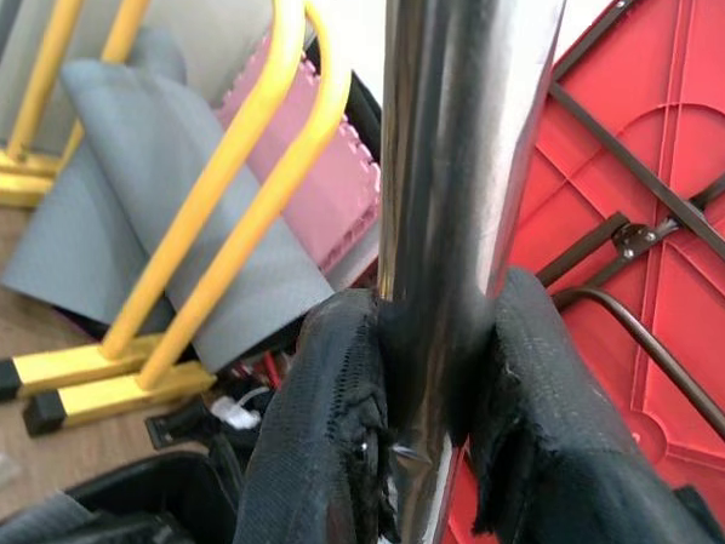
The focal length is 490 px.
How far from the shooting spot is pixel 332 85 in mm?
593

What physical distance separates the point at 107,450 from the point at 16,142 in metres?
0.680

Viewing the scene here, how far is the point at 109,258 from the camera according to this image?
87.0cm

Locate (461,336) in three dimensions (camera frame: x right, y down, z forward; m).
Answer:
(0.014, 0.009, 0.069)

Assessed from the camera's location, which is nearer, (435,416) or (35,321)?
(435,416)

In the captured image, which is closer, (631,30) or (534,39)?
(534,39)

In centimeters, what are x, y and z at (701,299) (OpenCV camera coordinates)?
(37.9, 3.1, 55.0)

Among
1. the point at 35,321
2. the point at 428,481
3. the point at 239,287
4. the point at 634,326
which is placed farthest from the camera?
the point at 35,321

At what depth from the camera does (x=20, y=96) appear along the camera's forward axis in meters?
1.013

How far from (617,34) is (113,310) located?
91.3cm

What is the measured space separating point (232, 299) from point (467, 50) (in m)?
0.744

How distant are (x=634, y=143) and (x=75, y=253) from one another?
89.1cm

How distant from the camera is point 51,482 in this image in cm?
74.9

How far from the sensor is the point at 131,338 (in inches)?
31.98

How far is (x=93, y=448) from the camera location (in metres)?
0.813

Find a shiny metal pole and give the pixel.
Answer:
(449, 217)

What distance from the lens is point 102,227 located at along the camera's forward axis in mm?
872

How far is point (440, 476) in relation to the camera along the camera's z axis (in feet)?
0.289
